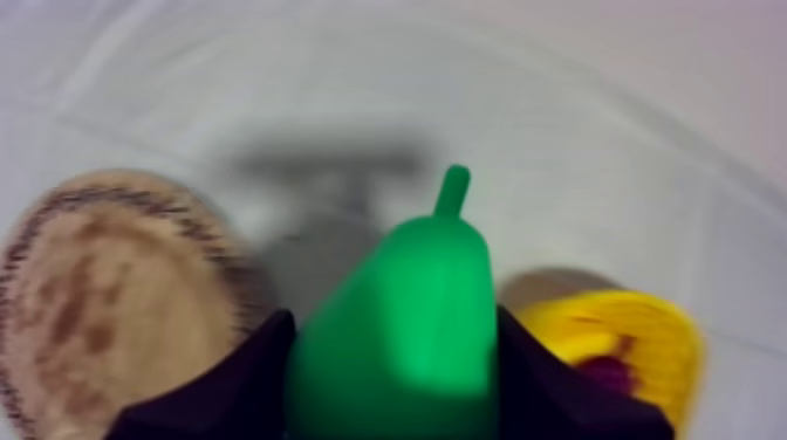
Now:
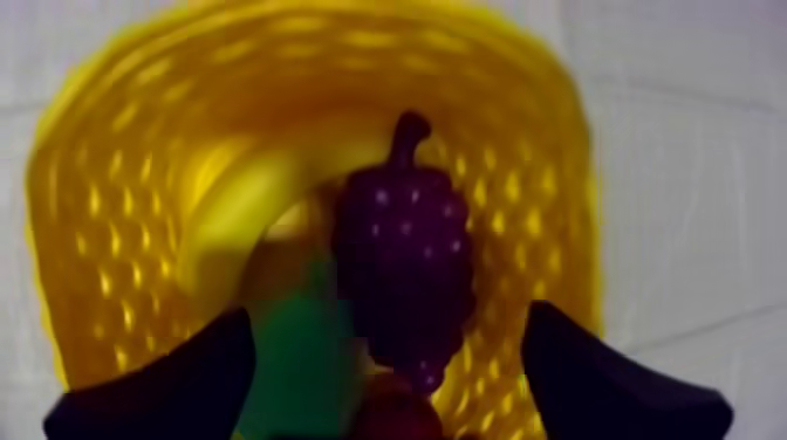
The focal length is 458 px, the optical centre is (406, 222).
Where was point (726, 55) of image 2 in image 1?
[766, 319]
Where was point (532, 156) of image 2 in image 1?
[672, 375]
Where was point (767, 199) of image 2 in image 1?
[761, 410]
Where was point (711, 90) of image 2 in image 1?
[750, 340]
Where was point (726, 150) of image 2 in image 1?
[746, 377]
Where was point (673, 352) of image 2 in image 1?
out of view
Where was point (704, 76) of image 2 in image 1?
[749, 332]
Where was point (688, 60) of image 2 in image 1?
[744, 321]
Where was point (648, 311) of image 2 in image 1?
out of view
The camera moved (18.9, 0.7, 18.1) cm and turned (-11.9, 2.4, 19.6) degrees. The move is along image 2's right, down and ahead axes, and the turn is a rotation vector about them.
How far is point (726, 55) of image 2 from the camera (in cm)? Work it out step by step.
Match in image 1: (766, 319)
Lens distortion: too large to triangulate
Estimated depth ≈ 28.1 cm
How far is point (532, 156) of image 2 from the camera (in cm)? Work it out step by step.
Match in image 1: (672, 375)
Lens distortion: too large to triangulate
Estimated depth ≈ 17.7 cm
